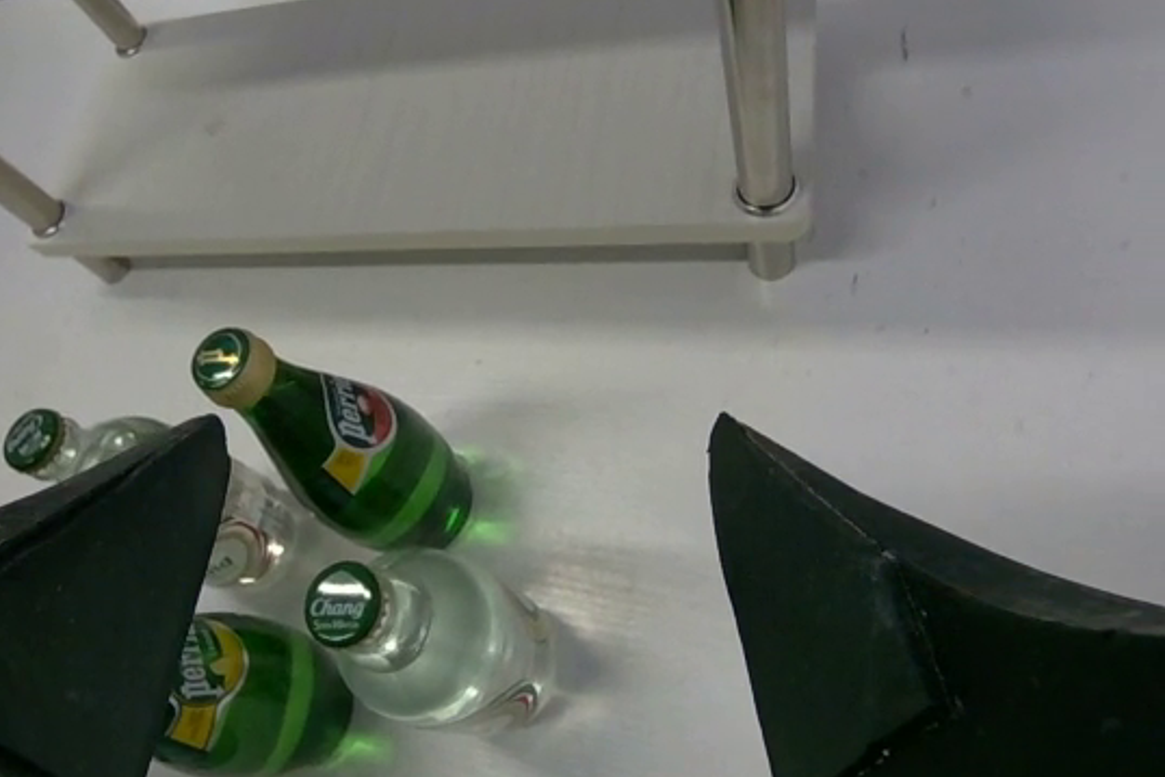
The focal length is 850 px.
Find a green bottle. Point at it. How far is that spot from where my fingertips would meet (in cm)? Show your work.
Where the fingertips would meet: pixel (463, 441), depth: about 14.9 cm
Green bottle: pixel (349, 446), depth: about 35.0 cm
Ahead = object depth - fingertip depth = 35.0 - 14.9 = 20.1 cm
Right of the fingertips: about -5.4 cm
Down from the fingertips: about 2.7 cm
Distance = sqrt(ahead^2 + right^2 + down^2) = sqrt(20.1^2 + (-5.4)^2 + 2.7^2) = 21.0 cm
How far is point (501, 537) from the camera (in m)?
0.438
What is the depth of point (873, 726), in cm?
8.2
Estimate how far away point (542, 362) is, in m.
0.475
